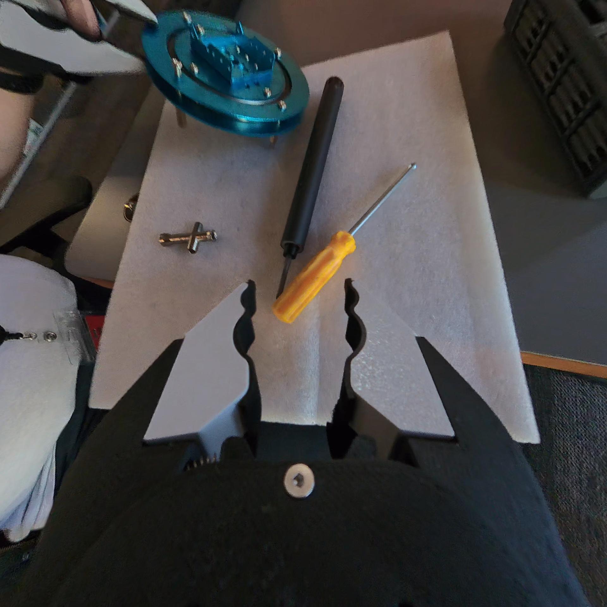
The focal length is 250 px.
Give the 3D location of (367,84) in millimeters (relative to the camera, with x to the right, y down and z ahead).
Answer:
(55, -188, 219)

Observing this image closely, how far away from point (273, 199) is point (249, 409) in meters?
0.171

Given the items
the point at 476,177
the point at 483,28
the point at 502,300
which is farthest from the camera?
the point at 483,28

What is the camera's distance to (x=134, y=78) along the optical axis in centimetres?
172.8

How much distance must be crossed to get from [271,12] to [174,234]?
0.297 meters

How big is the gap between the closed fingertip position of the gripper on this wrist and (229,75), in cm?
15.3

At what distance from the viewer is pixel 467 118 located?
18.5 centimetres

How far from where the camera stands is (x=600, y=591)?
0.575m

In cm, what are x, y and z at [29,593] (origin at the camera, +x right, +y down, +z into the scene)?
(-4.4, 4.6, 4.1)

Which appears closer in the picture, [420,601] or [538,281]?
[420,601]

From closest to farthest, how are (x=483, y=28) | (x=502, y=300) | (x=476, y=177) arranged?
(x=502, y=300) → (x=476, y=177) → (x=483, y=28)

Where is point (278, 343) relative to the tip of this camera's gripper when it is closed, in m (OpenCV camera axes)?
(-0.015, 0.039, 0.011)

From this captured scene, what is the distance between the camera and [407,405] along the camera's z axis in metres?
0.068

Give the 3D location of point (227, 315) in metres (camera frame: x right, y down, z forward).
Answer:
(-0.031, 0.005, 0.104)

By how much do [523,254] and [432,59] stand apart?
18.5 centimetres

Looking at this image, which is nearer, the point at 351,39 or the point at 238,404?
the point at 238,404

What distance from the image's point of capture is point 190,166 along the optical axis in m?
0.236

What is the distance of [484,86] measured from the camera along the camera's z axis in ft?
0.634

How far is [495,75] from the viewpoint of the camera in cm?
19.4

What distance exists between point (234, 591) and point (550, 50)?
29.6cm

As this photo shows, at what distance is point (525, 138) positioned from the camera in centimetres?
17.3

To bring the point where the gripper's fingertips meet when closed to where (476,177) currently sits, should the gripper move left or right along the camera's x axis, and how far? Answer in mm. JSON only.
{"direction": "right", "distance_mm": 117}

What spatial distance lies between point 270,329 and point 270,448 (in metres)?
0.079

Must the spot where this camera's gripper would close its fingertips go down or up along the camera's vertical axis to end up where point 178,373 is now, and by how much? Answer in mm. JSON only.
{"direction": "down", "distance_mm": 35}

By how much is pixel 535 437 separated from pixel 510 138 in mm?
188

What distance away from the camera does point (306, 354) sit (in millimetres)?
158

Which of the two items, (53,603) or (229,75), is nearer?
(53,603)
